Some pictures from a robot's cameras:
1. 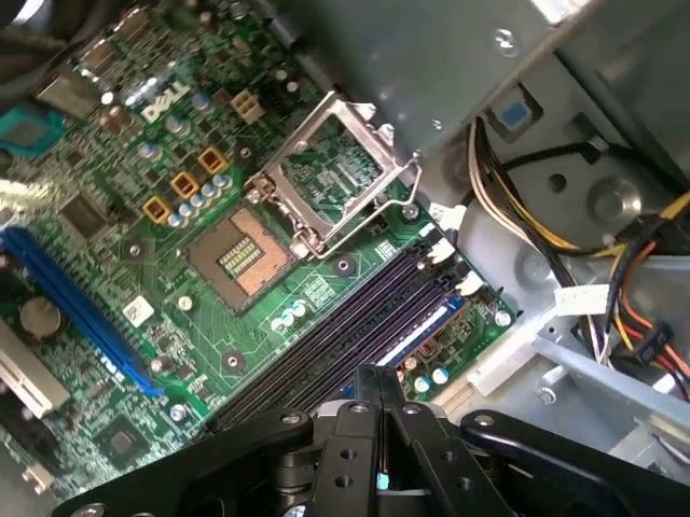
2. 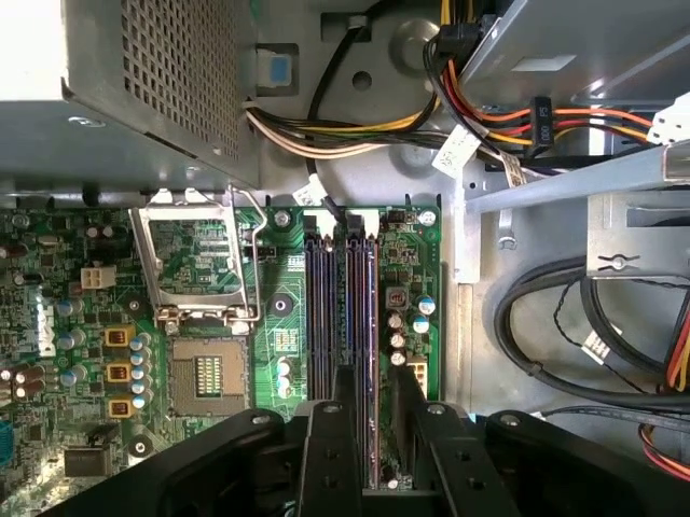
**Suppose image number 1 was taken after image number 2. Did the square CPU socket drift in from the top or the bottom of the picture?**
the bottom

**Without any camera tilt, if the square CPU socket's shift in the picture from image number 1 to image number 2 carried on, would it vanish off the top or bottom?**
bottom

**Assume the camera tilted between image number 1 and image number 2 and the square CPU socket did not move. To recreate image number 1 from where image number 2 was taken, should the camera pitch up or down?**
down

